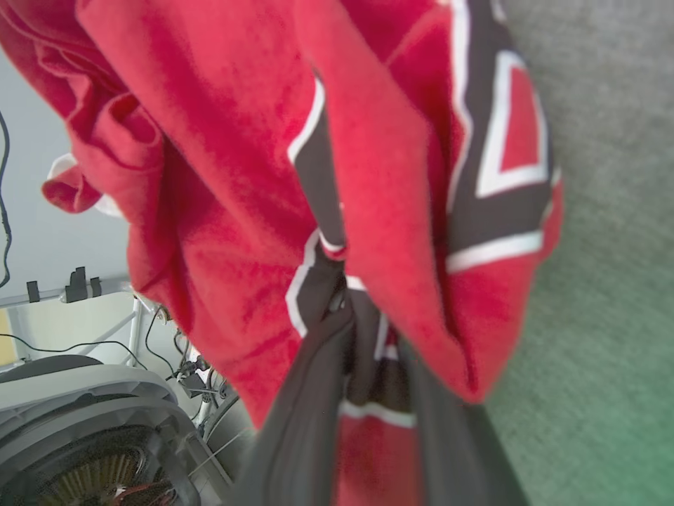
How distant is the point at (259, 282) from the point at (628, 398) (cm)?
9.9
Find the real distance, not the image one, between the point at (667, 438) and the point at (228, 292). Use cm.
11.8
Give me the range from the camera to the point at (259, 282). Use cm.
11.3
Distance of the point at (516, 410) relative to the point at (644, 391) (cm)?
2.8
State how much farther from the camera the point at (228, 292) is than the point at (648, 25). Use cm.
7.0
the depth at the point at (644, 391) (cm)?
6.0
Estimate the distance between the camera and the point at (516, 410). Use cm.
8.0
